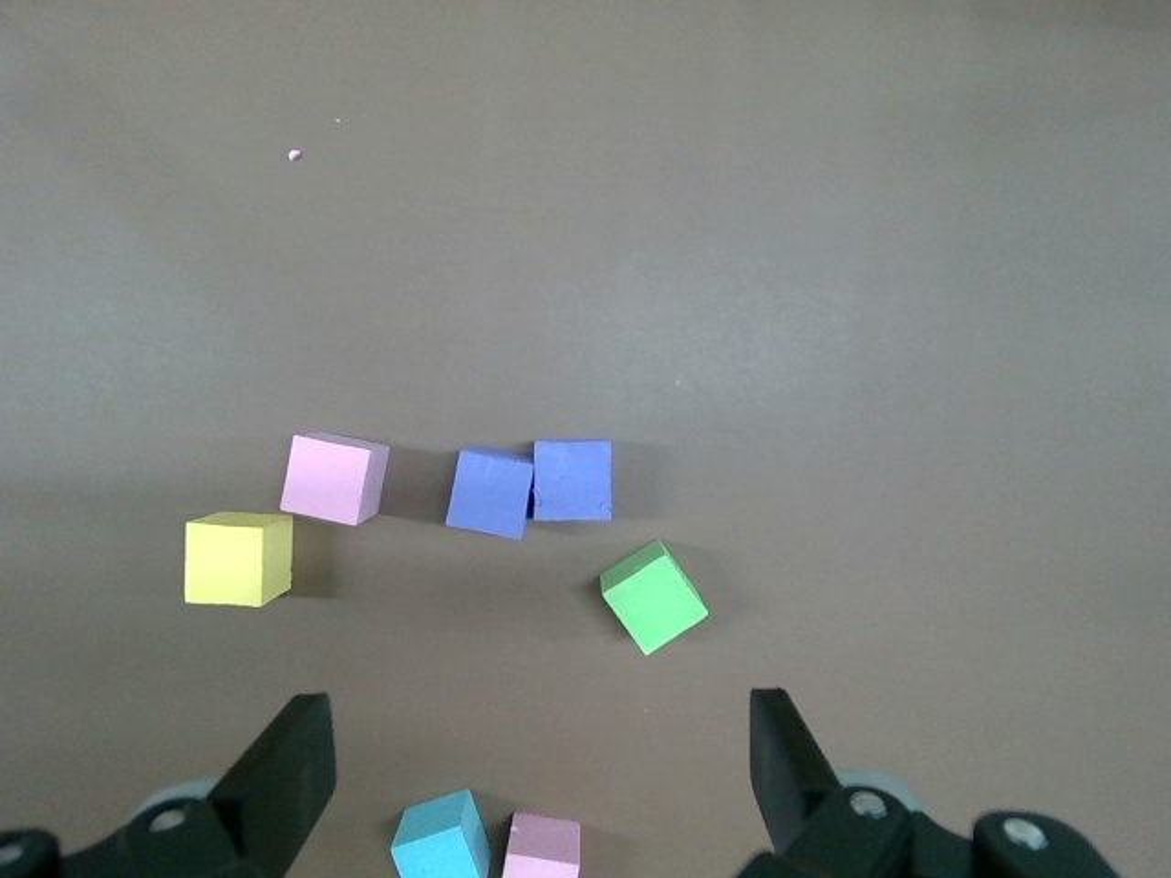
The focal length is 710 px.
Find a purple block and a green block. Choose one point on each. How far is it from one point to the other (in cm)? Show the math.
Purple block: at (494, 480), depth: about 53.7 cm
Green block: at (648, 593), depth: about 54.5 cm
Offset across the image: about 14.6 cm
Depth offset = 54.5 - 53.7 = 0.8 cm
Straight-line distance = sqrt(offset across the image^2 + depth offset^2) = sqrt(14.6^2 + 0.8^2) = 14.6 cm
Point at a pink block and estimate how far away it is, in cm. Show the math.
Location: (335, 474)
Opposite edges: (288, 469), (382, 487)
Size in the image = sqrt((382 - 288)^2 + (487 - 469)^2) = 96 px
Real size: about 7.3 cm
Depth = focal length * real size / size in the image = 710 * 7.3 / 96 = 54.0 cm
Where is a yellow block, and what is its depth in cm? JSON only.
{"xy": [238, 549], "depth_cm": 53.9}
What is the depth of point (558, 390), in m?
0.595
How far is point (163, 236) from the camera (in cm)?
58.5
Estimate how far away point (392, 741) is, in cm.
61.2
